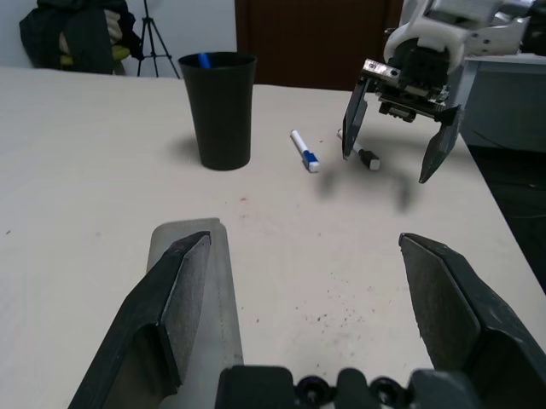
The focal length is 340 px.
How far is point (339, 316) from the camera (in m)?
0.218
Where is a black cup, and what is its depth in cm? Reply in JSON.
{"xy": [220, 89], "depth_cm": 32.0}
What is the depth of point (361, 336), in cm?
20.6
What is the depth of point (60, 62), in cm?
143.9
